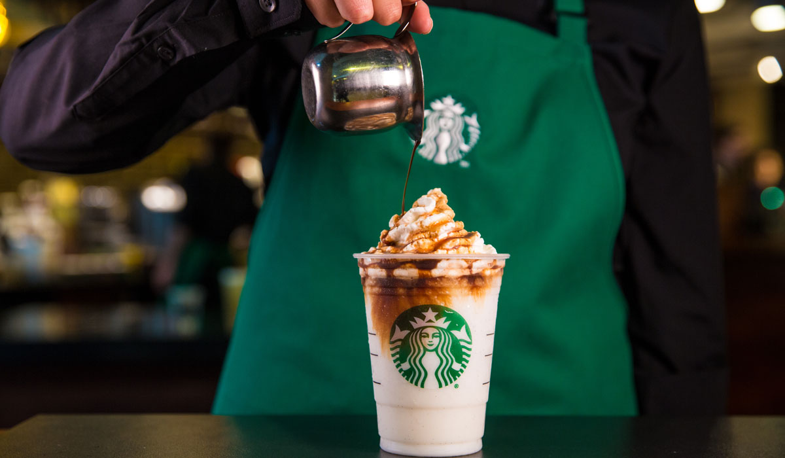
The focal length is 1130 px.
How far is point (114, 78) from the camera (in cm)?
77.3
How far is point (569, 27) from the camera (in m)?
0.929
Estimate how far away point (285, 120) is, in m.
0.925
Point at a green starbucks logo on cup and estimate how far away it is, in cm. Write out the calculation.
Position in the image: (430, 345)
Opposite edges: (417, 306), (444, 386)
Apparent span = sqrt((444 - 417)**2 + (386 - 306)**2) = 84 px
Actual span ~ 5.1 cm
Distance = focal length * actual span / apparent span = 1130 * 5.1 / 84 = 68.6 cm
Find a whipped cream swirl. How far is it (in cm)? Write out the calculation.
Position in the image: (430, 230)
Opposite edges: (383, 230), (494, 249)
Apparent span = sqrt((494 - 383)**2 + (249 - 230)**2) = 113 px
Actual span ~ 7.2 cm
Distance = focal length * actual span / apparent span = 1130 * 7.2 / 113 = 72.0 cm
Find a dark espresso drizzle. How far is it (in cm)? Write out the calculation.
Position in the image: (407, 178)
Opposite edges: (400, 214), (417, 140)
Apparent span = sqrt((417 - 400)**2 + (214 - 140)**2) = 76 px
Actual span ~ 5.0 cm
Distance = focal length * actual span / apparent span = 1130 * 5.0 / 76 = 74.3 cm
